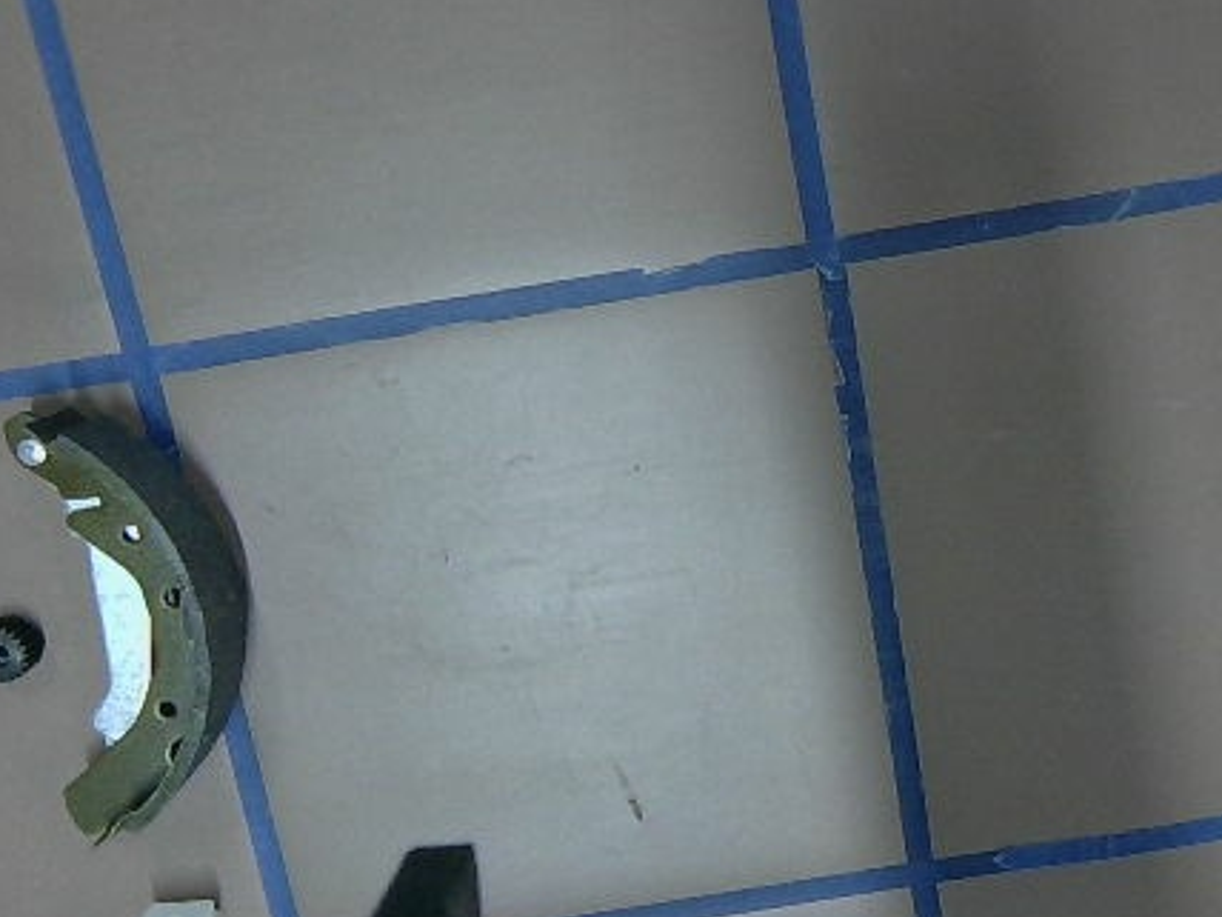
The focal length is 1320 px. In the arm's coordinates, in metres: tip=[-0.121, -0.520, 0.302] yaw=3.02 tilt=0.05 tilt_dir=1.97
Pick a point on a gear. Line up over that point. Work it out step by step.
Gear: at (7, 647)
Spot straight below the gripper: (789, 416)
Offset right in the picture ≈ -0.280 m
Offset up in the picture ≈ -0.074 m
Picture right, in the arm's axes = (cos(yaw), sin(yaw)) = (cos(3.02), sin(3.02)) = (-0.993, 0.121)
Picture up, in the arm's axes = (-sin(yaw), cos(yaw)) = (-0.121, -0.993)
Move = offset right × picture right + offset up × picture up = -0.280 × (-0.993, 0.121) + (-0.074) × (-0.121, -0.993) = (0.287, 0.040) m
Goal = tip + move = (-0.121, -0.520) + (0.287, 0.040) = (0.166, -0.480) m
Length of the move = √(0.287² + 0.040²) = 0.290 m
Lined up before moving (within 0.02 m)? 0.290 ≥ 0.02, so no
